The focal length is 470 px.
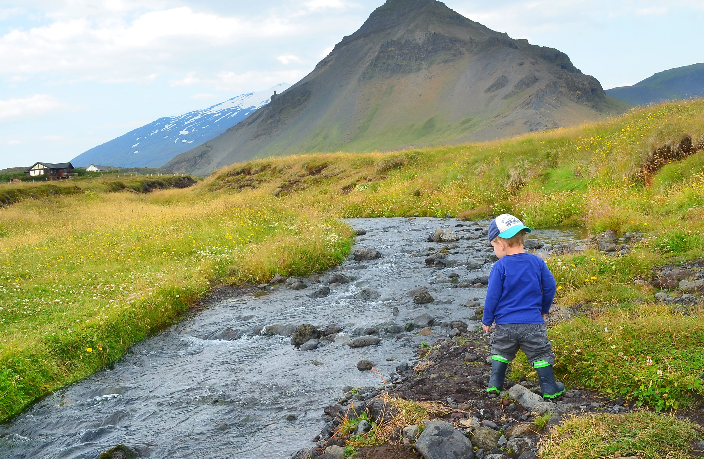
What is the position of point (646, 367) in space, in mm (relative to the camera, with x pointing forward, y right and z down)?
(5418, 3342, 1567)

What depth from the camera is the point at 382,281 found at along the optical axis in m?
14.0

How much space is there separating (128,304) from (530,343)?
903cm

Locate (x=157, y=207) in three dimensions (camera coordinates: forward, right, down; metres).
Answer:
(33.22, -13.91, -1.55)

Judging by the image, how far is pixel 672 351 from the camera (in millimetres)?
5587

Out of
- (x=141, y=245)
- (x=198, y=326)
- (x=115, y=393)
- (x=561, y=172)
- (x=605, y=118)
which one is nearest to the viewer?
(x=115, y=393)

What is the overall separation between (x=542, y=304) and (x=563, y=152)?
80.1ft

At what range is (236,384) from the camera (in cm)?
793

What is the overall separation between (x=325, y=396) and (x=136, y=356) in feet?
15.5

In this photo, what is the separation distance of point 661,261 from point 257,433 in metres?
9.42

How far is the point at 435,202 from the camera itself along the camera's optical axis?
2971 cm

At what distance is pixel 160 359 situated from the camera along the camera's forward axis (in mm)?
9375

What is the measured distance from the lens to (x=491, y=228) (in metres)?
6.16

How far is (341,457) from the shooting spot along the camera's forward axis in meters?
5.03

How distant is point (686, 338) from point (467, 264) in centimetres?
877

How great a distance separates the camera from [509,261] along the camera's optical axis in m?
6.13

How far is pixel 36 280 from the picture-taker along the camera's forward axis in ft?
43.3

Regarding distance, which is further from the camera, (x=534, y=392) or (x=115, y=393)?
(x=115, y=393)

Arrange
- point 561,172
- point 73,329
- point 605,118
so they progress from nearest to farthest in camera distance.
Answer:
point 73,329, point 561,172, point 605,118

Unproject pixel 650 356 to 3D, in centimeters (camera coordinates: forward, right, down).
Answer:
(558, 349, 149)

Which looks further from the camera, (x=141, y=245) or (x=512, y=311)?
(x=141, y=245)

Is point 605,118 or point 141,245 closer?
point 141,245

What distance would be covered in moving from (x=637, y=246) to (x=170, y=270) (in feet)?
42.7
